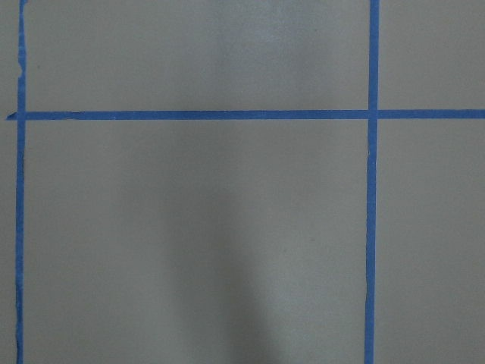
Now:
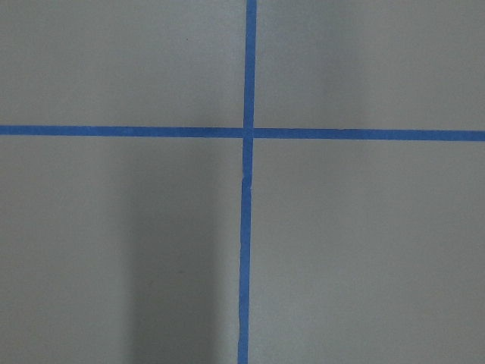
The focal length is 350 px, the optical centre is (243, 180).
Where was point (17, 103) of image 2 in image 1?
[160, 91]
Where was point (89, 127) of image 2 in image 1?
[227, 112]
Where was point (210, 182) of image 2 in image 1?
[338, 159]
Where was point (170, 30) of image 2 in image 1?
[300, 23]
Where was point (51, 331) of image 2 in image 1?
[196, 294]
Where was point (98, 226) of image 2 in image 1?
[237, 200]
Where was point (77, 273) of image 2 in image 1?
[219, 242]
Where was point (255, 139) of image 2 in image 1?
[380, 120]
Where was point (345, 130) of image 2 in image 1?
[461, 110]
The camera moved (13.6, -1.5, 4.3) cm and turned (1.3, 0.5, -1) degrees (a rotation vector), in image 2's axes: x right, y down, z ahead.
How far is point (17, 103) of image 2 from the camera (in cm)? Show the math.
Same point in image 1: (160, 91)
Lens distortion: small
With the camera's turn undone = (160, 91) rotated by (-1.3, -0.5, 1) degrees = (159, 98)
Disparity in x = 159 - 17 = 142 px
Pixels from centre = 159 - 243 = -84 px
Depth = (focal length · move right - pixels from centre · move ahead) / disparity = (350 · 13.6 - (-84) · 4.3) / 142 = (4760 - (-361.2)) / 142 = 5121.2 / 142 = 36.1 cm
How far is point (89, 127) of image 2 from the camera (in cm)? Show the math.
Same point in image 1: (227, 112)
Lens distortion: small
With the camera's turn undone = (227, 112) rotated by (-1.3, -0.5, 1) degrees = (225, 120)
Disparity in x = 225 - 89 = 136 px
Pixels from centre = 225 - 243 = -18 px
Depth = (focal length · move right - pixels from centre · move ahead) / disparity = (350 · 13.6 - (-18) · 4.3) / 136 = (4760 - (-77.4)) / 136 = 4837.4 / 136 = 35.6 cm
